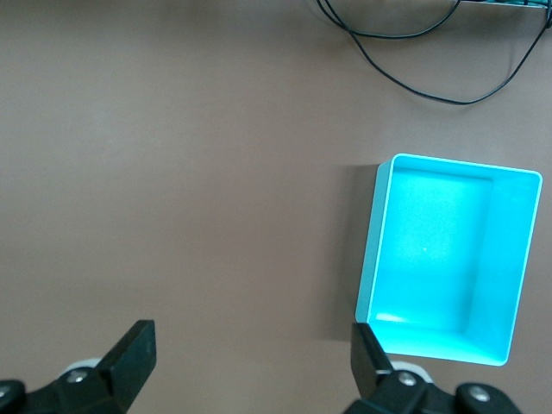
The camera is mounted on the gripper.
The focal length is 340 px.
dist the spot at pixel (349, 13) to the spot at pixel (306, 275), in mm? 484
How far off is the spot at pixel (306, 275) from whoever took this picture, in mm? 630
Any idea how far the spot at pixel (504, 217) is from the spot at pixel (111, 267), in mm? 725
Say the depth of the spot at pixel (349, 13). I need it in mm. 593
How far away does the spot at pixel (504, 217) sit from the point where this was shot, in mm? 589
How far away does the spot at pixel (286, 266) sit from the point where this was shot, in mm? 628
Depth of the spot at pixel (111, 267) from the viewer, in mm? 626
